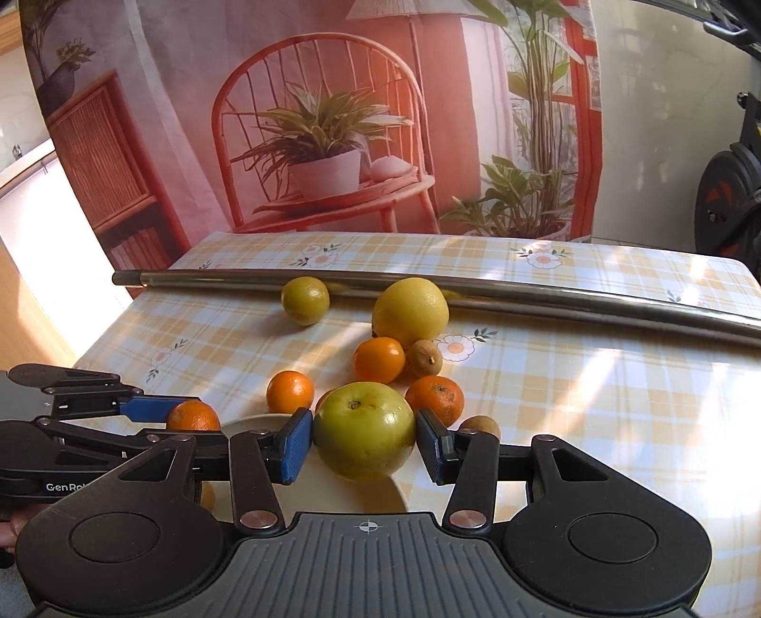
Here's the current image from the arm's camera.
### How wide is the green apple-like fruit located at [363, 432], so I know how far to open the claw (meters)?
A gripper closing on the green apple-like fruit located at [363, 432] needs an opening of about 0.039 meters.

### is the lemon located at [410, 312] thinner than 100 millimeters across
yes

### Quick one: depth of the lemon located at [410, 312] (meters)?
The lemon located at [410, 312] is at a depth of 0.263 meters.

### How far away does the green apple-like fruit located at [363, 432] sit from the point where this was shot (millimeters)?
The green apple-like fruit located at [363, 432] sits 125 millimeters from the camera.

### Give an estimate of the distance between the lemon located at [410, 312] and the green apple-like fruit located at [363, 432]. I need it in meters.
The vector from the lemon located at [410, 312] to the green apple-like fruit located at [363, 432] has a length of 0.151 meters.

